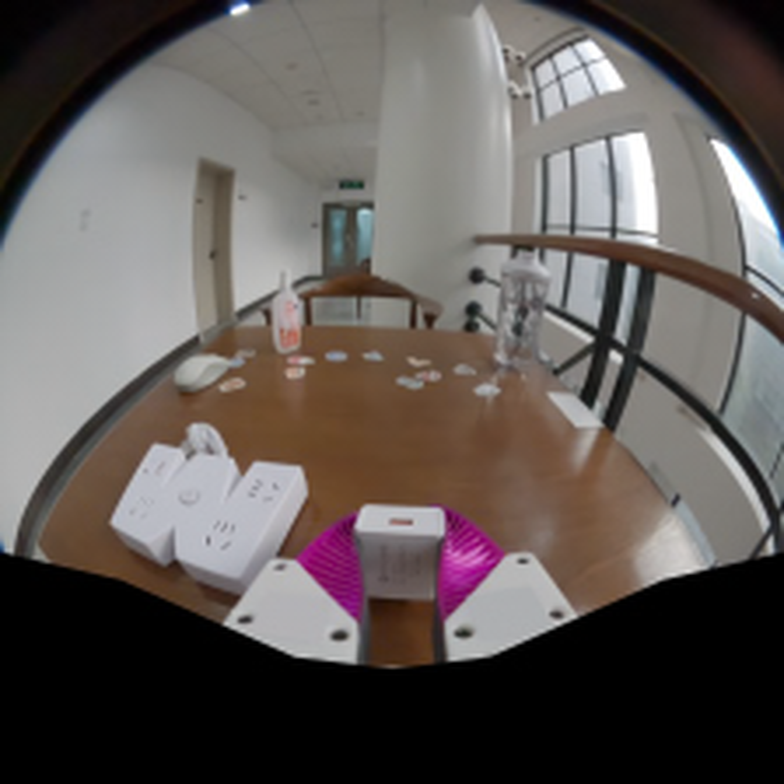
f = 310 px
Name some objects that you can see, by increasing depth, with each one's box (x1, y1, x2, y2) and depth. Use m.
- white power strip: [444, 553, 578, 662], 0.067 m
- white power strip: [224, 560, 360, 665], 0.069 m
- white power strip: [112, 444, 308, 595], 0.173 m
- white computer mouse: [175, 354, 231, 392], 0.388 m
- white card: [550, 392, 602, 427], 0.408 m
- clear plastic bottle: [494, 248, 550, 371], 0.444 m
- white bottle: [273, 270, 301, 354], 0.500 m
- wooden chair: [298, 273, 441, 329], 1.182 m

